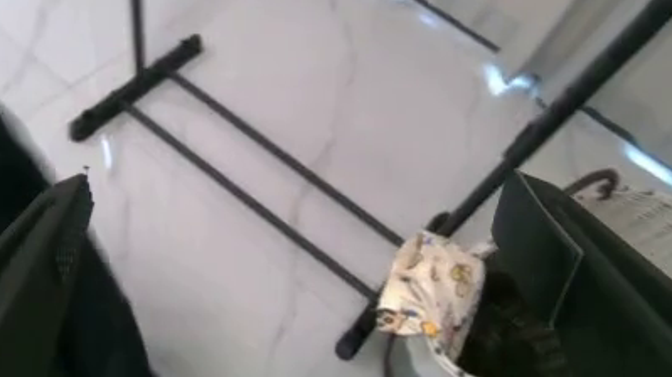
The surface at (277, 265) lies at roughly 1.10 m from the camera.
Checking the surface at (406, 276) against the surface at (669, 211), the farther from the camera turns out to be the surface at (669, 211).
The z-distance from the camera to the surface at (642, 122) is 1.49 m.
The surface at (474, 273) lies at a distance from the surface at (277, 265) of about 0.53 m.
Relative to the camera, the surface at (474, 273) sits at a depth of 0.65 m.
